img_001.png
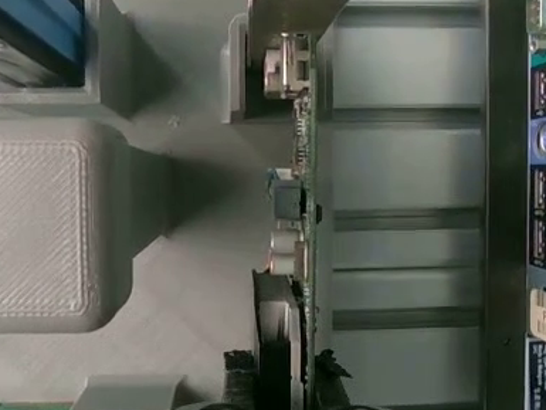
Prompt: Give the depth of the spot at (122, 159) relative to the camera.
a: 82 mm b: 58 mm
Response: a

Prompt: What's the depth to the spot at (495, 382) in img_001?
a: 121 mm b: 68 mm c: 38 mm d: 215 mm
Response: d

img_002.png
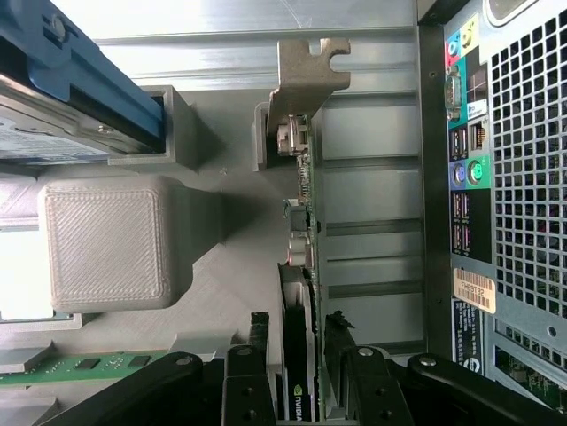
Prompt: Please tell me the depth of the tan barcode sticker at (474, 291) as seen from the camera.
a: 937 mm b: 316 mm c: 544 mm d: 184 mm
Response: d

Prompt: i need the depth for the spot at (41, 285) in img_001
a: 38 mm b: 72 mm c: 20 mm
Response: b

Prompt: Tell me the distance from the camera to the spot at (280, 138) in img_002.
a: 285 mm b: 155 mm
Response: b

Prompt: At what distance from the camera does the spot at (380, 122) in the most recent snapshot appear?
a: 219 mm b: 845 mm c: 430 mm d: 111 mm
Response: a

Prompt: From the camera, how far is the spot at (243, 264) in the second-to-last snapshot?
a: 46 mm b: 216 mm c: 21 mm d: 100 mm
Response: b

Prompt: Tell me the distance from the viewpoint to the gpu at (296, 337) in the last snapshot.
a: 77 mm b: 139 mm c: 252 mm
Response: b

